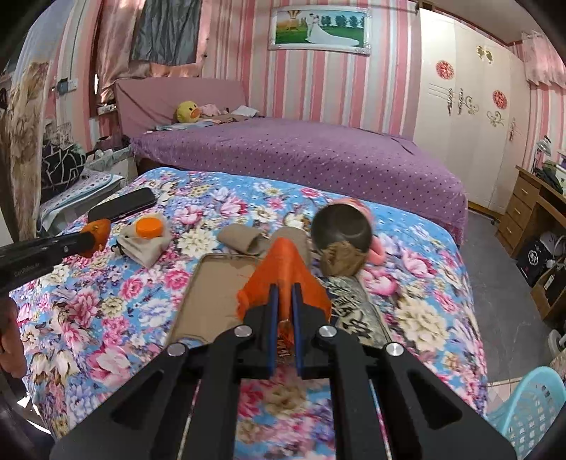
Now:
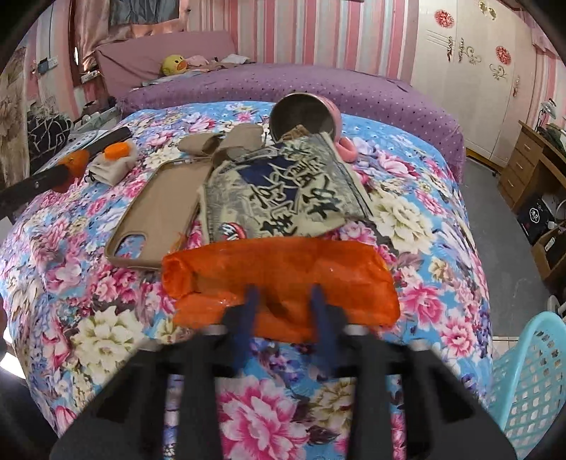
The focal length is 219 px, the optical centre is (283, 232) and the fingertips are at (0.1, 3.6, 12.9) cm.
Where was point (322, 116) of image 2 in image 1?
[359, 226]
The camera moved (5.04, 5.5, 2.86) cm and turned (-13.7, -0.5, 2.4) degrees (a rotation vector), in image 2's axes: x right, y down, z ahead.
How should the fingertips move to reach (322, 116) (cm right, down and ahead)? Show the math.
Match in image 1: (359, 226)
Lens distortion: too large to triangulate
Estimated depth ≈ 20.6 cm
Right of the camera ≈ 4.1 cm
Down from the camera ≈ -12.3 cm
Offset = (right, down, depth) - fingertips = (4.1, -12.3, 20.6) - (0.1, 3.6, 12.9) = (4.0, -15.9, 7.7) cm
Between the fingers? no
